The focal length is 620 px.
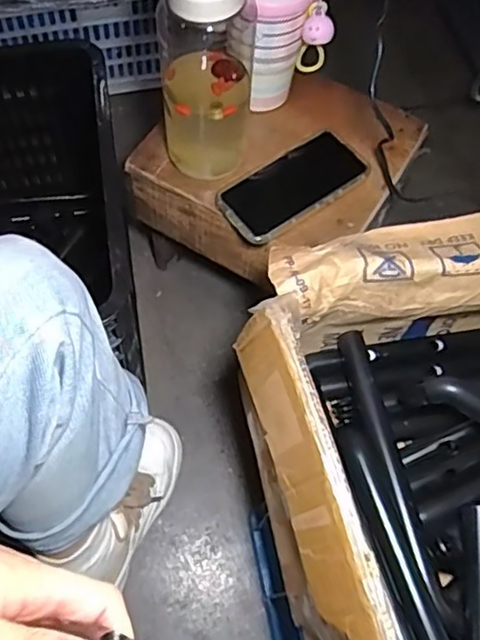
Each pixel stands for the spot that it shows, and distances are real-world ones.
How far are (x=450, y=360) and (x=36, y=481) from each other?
0.382m

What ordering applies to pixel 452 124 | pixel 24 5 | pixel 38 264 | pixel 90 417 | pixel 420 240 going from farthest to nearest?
1. pixel 452 124
2. pixel 24 5
3. pixel 420 240
4. pixel 90 417
5. pixel 38 264

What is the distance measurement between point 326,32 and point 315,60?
0.069 metres

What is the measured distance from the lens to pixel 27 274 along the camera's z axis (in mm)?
389

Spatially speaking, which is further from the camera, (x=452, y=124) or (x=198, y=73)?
(x=452, y=124)

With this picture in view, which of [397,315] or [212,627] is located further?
[212,627]

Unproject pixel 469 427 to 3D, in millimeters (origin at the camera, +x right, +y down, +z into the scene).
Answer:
(194, 90, 566)

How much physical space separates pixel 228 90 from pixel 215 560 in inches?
21.07

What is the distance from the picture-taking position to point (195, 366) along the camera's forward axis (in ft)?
2.812

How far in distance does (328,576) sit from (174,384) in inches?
17.46

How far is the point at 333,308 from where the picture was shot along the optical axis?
0.527 m

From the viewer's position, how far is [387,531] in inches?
19.68

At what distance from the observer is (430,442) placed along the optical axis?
566 millimetres

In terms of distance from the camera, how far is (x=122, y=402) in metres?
0.548

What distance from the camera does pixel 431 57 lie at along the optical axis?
1044 millimetres

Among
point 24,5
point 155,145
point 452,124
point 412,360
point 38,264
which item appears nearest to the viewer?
point 38,264

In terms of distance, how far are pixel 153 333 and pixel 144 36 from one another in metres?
0.480

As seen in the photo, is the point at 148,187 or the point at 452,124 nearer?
the point at 148,187

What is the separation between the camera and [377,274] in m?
0.507

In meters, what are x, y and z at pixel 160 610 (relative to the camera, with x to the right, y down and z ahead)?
(-0.094, 0.331, 0.731)

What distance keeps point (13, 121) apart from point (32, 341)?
0.494m

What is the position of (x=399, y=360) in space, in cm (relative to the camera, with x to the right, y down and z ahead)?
(14.6, 3.6, 60.2)

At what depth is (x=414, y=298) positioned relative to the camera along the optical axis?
0.527 metres
